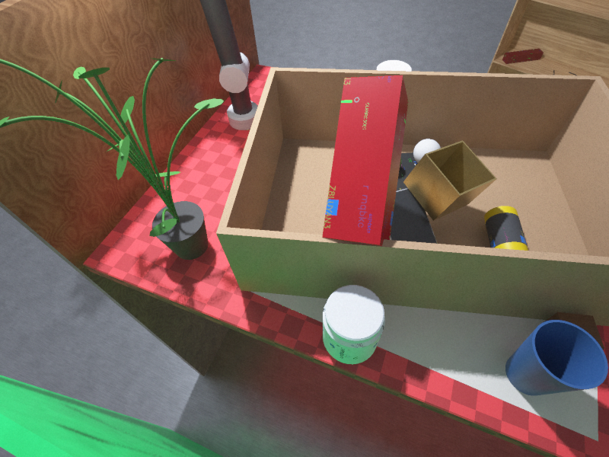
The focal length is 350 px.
Quick one: depth of the box at (366, 160)? Estimated at 0.429 m.
Please report the distance between the lens and the spot at (298, 186). The spot at (298, 186) sits about 0.722 m away.
What's the range from the camera to the bin at (457, 171)? It's about 0.612 m away.
The jar at (352, 324): less than 0.62 m from camera? (Y/N) Y
Kindly provide the distance between the box at (366, 160) and the bin at (457, 171). They're about 0.266 m apart.
What distance is the cup at (559, 357) from the camera at? Maybe 0.465 m.
Does the spot at (355, 291) lie beyond 0.8 m of the camera? (Y/N) N
